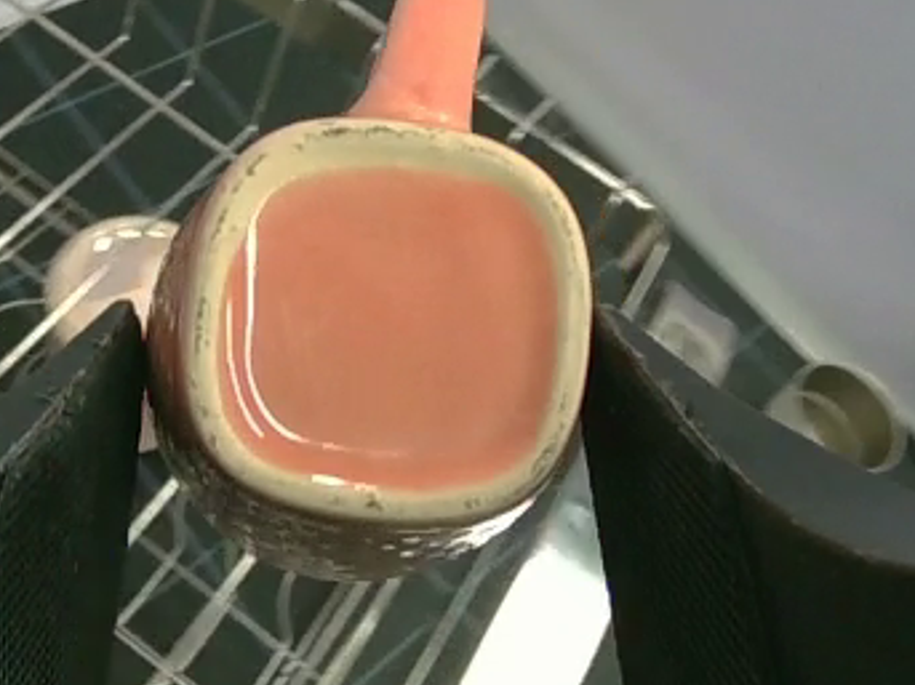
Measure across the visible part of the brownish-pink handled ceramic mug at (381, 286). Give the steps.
Physical size ≈ 4.8 cm
Edge pixels: (240, 155), (567, 459)
Apparent size = √((567 - 240)² + (459 - 155)²) = 446 px
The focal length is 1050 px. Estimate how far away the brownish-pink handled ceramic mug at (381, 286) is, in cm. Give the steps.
Depth = focal length · physical size / apparent size = 1050 · 4.8 / 446 = 11.3 cm
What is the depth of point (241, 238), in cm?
11.4
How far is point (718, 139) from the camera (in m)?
0.863
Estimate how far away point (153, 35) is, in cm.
81.5
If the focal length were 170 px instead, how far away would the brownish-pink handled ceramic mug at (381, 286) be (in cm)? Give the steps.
Depth = focal length · physical size / apparent size = 170 · 4.8 / 446 = 1.8 cm
